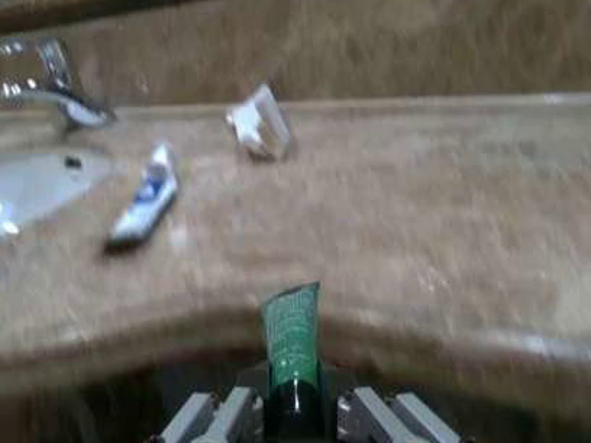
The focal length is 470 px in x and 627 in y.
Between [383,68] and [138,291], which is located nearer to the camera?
[138,291]

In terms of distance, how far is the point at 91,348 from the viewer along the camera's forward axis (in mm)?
357

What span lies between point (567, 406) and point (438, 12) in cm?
42.1

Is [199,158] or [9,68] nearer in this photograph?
[199,158]

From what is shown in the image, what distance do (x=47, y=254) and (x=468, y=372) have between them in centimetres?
39.2

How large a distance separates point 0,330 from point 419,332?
1.057 ft

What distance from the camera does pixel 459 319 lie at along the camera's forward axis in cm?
29.4

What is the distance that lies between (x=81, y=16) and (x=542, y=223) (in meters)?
0.840

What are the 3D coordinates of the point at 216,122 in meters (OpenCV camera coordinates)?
(-0.124, -0.115, 0.725)

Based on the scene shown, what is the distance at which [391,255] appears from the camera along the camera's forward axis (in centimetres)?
36.0

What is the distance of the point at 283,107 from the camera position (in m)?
0.713

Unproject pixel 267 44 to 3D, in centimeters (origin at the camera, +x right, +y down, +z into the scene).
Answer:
(-4.4, -20.0, 71.1)

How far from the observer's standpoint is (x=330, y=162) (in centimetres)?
52.5

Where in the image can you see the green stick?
(291, 336)

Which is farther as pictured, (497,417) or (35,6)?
(35,6)

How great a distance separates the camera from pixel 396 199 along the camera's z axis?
1.411 feet

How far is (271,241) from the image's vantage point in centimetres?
40.8

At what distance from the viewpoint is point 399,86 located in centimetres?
63.9
